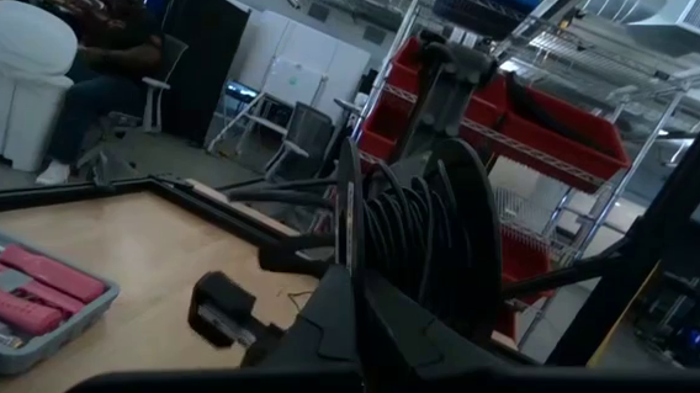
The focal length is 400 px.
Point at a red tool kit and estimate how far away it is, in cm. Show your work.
Position in the image: (41, 267)
Endpoints: (3, 250), (99, 295)
Span in the image = √((99 - 3)² + (295 - 250)²) = 106 px
Physical span ≈ 9.3 cm
Depth = focal length × physical span / span in the image = 400 × 9.3 / 106 = 35.1 cm
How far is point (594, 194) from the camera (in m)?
1.792
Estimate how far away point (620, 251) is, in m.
0.553
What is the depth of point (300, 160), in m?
3.367
